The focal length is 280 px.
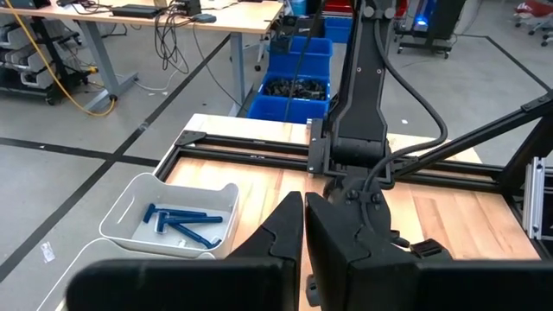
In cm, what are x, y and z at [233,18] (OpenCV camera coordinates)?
(-29.2, -90.6, 180.7)

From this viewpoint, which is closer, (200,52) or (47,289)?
(47,289)

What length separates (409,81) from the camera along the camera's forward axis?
2.886 metres

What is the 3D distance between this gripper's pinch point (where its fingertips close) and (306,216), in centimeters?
1.2

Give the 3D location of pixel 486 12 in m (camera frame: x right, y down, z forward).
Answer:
(3.802, -2.661, 5.054)

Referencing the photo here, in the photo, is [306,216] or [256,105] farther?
[256,105]

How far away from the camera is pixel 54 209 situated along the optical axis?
154.1 cm

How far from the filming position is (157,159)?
6.175 feet

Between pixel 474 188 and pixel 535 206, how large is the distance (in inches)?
3.97

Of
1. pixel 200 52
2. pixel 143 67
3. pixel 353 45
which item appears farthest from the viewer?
pixel 200 52

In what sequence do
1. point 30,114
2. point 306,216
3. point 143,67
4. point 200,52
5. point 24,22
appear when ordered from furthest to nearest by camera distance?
point 200,52
point 143,67
point 30,114
point 24,22
point 306,216

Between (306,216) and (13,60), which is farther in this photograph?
(13,60)

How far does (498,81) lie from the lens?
9.693ft

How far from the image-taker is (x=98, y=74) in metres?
2.759

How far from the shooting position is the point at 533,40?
396.6 cm

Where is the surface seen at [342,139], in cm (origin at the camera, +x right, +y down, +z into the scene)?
(7.7, -2.2, 33.7)

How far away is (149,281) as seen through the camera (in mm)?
35

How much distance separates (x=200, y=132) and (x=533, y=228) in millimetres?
728

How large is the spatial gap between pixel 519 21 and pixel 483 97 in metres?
3.291

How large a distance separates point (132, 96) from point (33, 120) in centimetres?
74.3

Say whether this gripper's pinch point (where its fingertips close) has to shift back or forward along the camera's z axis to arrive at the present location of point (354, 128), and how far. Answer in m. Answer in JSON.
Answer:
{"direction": "forward", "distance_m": 0.227}

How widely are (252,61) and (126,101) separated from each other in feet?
4.444

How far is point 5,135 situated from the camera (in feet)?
6.655

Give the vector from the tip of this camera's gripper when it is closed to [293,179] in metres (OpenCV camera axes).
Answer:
(0.022, 0.027, 0.508)

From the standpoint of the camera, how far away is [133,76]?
2.695 metres

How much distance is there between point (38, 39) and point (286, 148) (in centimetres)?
257.8

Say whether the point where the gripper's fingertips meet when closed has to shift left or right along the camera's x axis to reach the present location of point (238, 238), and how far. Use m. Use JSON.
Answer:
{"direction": "left", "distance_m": 0.081}
